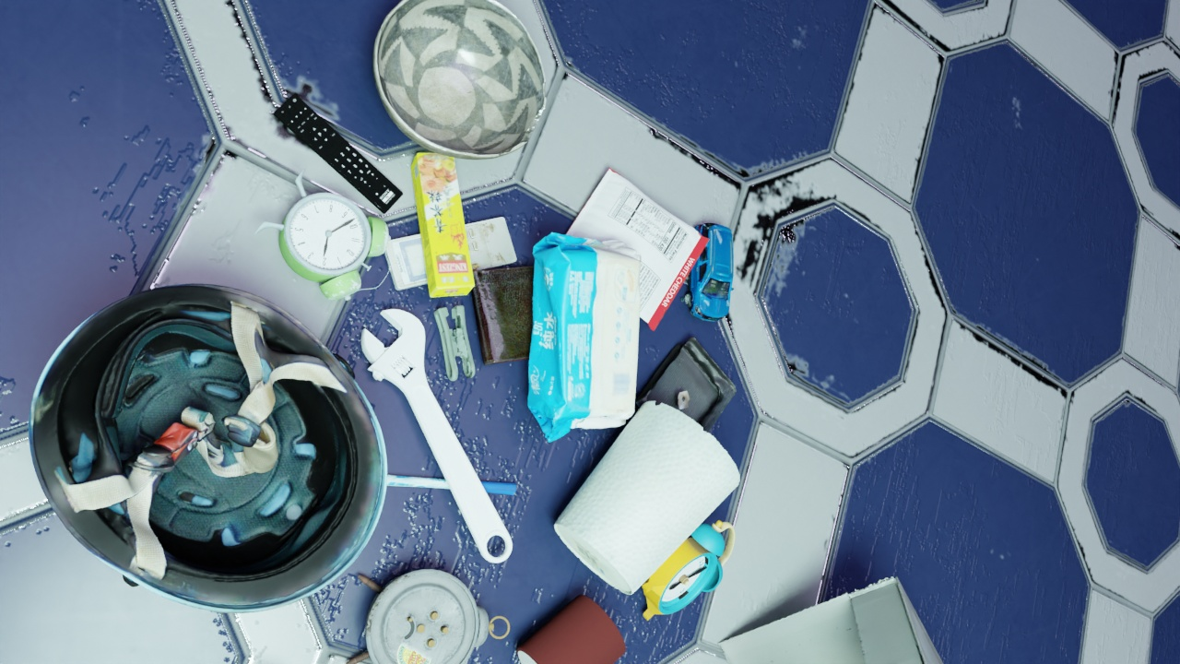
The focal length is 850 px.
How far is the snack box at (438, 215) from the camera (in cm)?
85.5
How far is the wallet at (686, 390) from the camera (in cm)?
97.1
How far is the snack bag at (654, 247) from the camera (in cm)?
96.0
